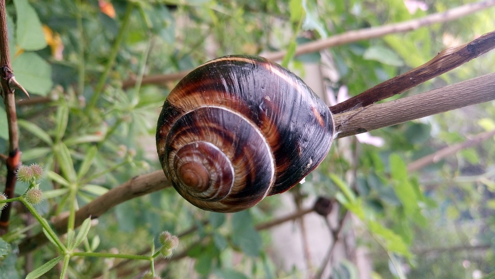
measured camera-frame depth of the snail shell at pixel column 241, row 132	7.8 centimetres.
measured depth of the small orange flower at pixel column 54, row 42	16.9 centimetres.
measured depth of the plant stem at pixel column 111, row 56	13.5 centimetres.
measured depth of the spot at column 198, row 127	8.0 centimetres.
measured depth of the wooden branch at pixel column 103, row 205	8.9 centimetres.
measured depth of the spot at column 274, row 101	7.9 centimetres.
